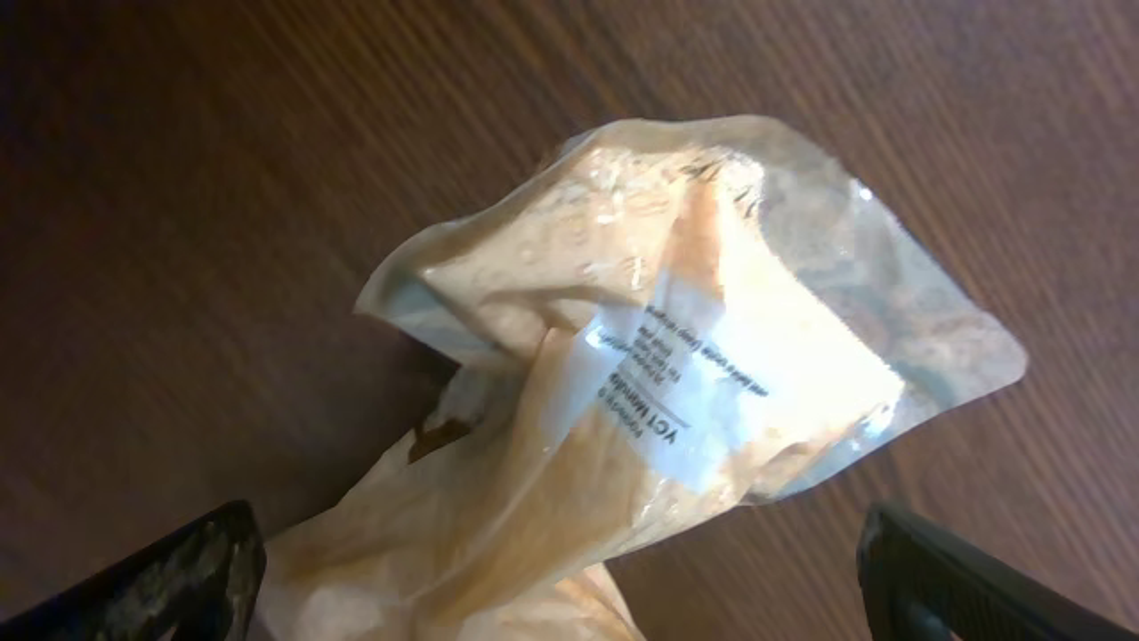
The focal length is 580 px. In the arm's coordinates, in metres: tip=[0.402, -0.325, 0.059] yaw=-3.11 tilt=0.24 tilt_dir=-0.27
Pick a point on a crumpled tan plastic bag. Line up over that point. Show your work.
Crumpled tan plastic bag: pixel (677, 373)
Spot straight below the gripper: (590, 453)
Gap right in the image ≈ 0.016 m
Gap up in the image ≈ 0.019 m
Image right, in the arm's axes = (cos(yaw), sin(yaw)) = (cos(-3.11), sin(-3.11)) = (-1.000, -0.032)
Image up, in the arm's axes = (-sin(yaw), cos(yaw)) = (0.032, -1.000)
Move = gap right × image right + gap up × image up = 0.016 × (-1.000, -0.032) + 0.019 × (0.032, -1.000) = (-0.015, -0.020) m
Goal = tip + move = (0.402, -0.325) + (-0.015, -0.020) = (0.387, -0.345) m
Distance to move = √((-0.015)² + (-0.020)²) = 0.025 m
Already lined up (within 0.02 m)? 0.025 ≥ 0.02, so no
